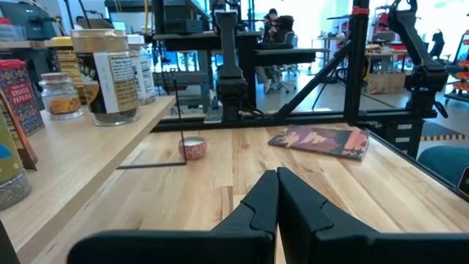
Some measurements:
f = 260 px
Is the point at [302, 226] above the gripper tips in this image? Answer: No.
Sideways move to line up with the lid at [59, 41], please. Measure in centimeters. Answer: Left: 31.1cm.
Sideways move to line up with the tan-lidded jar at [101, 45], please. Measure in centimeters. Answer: Left: 20.0cm.
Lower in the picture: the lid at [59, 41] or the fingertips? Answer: The fingertips.
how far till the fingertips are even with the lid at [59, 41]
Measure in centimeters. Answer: 31.4cm.
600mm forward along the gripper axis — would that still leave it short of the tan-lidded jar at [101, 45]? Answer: No.
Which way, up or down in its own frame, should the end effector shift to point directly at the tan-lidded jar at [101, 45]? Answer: Up.
